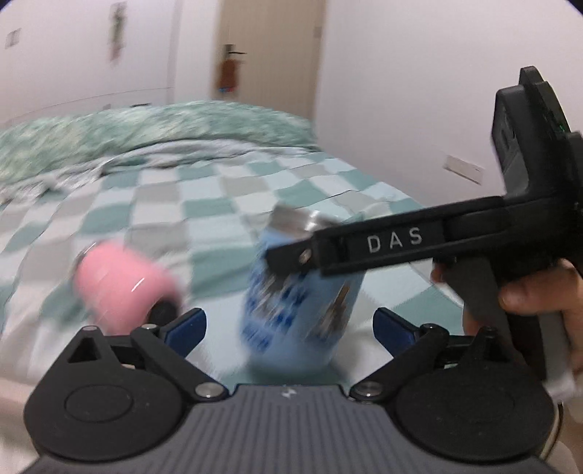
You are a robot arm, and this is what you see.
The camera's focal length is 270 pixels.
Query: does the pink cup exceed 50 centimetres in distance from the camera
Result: nope
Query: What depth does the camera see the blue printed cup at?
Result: 16.2 centimetres
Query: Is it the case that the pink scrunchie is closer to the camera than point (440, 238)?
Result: pink scrunchie not found
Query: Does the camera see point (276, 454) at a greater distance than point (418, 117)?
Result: nope
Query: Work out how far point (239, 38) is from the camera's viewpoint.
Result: 153.8 centimetres
